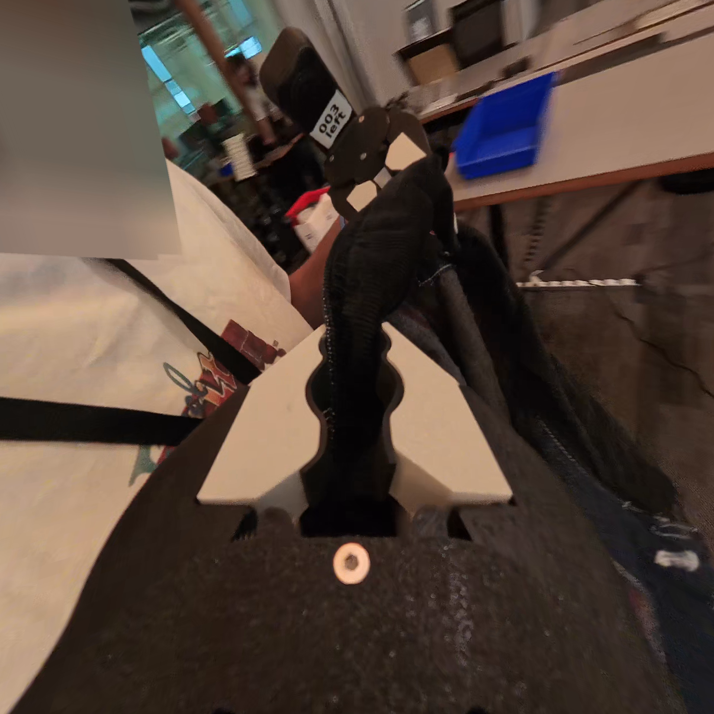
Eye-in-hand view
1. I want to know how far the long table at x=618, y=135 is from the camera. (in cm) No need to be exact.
71
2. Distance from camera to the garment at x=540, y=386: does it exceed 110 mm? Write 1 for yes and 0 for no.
1
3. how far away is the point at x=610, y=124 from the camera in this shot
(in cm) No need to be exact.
75
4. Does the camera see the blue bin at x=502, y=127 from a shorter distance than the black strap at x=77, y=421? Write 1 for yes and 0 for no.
0
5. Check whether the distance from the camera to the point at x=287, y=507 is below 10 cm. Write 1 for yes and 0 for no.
1
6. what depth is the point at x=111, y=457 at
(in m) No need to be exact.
0.16
